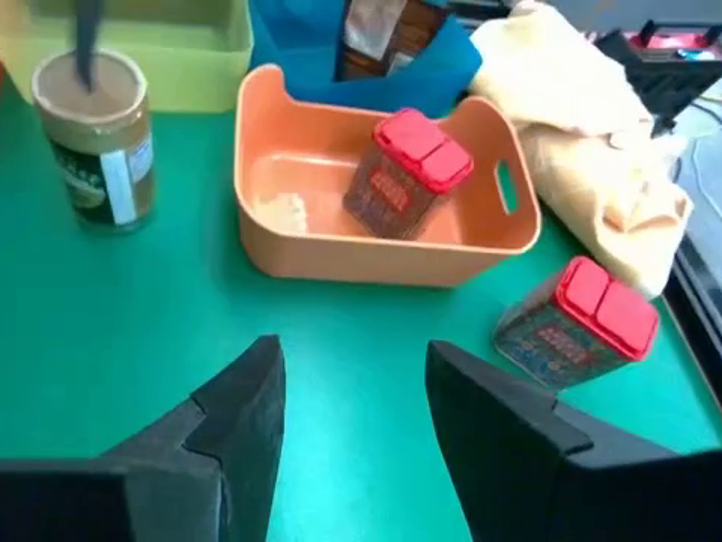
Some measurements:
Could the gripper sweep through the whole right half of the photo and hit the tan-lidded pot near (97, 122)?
no
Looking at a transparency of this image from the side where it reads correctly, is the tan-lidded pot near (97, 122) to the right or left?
left
